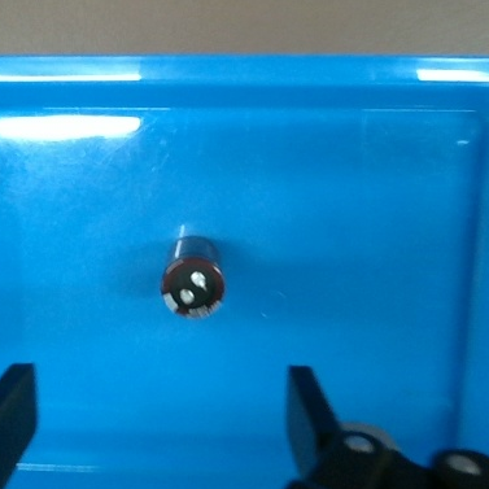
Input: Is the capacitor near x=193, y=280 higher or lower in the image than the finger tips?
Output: Higher
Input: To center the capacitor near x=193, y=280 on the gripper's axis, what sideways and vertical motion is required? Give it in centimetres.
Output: Right: 1.1 centimetres / up: 2.4 centimetres
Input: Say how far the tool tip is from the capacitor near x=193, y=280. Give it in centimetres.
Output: Approximately 7.2 centimetres
